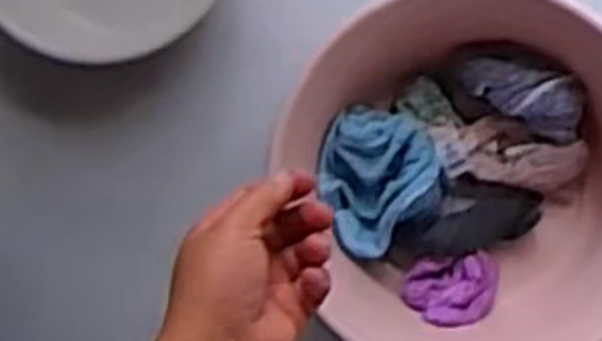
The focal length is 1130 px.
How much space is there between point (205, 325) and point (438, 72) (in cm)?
86.8

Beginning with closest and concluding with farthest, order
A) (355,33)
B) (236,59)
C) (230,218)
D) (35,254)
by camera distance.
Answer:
(230,218) → (355,33) → (236,59) → (35,254)

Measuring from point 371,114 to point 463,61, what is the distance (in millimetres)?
141

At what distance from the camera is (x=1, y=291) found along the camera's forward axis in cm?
176.6

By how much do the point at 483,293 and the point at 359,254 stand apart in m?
0.155

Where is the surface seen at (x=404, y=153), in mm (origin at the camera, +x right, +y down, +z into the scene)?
(119, -20, 1296)

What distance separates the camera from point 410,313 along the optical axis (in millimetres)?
1344

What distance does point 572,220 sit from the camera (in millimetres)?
1335

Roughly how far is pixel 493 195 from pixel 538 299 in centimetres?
13.4

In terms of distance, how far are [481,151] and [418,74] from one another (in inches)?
5.09

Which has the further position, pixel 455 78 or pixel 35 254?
pixel 35 254

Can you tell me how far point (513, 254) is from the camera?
1.347 metres

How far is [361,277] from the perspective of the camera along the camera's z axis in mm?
1330

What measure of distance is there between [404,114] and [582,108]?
8.10 inches

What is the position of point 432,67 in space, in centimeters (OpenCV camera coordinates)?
(16.0, -12.4, 136.9)

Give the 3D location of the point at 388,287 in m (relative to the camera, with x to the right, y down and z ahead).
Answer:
(0.103, 0.138, 1.336)

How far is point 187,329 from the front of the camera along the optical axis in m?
0.550

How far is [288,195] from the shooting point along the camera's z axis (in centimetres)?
60.1

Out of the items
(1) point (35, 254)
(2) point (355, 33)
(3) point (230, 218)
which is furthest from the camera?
(1) point (35, 254)

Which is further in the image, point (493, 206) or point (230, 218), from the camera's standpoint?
point (493, 206)

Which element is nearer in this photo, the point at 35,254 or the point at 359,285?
the point at 359,285

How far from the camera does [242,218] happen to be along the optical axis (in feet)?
1.895

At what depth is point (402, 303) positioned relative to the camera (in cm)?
134.3
